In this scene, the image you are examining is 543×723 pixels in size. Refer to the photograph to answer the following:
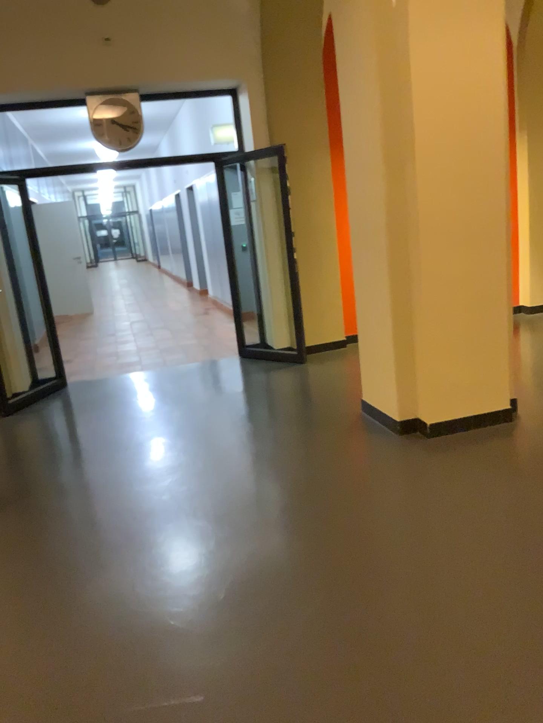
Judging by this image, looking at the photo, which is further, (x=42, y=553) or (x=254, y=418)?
(x=254, y=418)

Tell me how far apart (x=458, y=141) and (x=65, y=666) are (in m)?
3.09

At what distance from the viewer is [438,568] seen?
2.36 m

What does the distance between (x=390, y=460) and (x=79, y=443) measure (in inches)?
85.2

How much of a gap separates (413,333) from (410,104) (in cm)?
125

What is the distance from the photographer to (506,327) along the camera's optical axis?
3646mm

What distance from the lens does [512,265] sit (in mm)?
3582

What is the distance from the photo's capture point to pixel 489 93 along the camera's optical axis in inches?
131

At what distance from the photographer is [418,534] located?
2.61 m

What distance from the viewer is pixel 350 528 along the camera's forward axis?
272cm

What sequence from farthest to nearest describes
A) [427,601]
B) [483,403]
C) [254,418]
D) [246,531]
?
[254,418]
[483,403]
[246,531]
[427,601]

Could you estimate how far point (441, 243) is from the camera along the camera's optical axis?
3406mm

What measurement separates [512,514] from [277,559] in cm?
107

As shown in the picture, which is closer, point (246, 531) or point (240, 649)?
point (240, 649)

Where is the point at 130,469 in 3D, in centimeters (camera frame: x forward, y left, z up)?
(369, 85, -70)

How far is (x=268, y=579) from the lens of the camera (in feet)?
7.92

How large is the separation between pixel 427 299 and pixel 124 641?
2.35m

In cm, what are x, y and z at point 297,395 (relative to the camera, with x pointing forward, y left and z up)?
(477, -21, -33)

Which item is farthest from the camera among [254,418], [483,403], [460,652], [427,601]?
[254,418]

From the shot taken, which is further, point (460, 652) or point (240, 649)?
point (240, 649)

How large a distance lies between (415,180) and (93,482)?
2512 mm

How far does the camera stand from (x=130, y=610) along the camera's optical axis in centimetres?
231

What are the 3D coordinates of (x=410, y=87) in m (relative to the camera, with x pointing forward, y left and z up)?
(3.19, -0.74, 1.40)
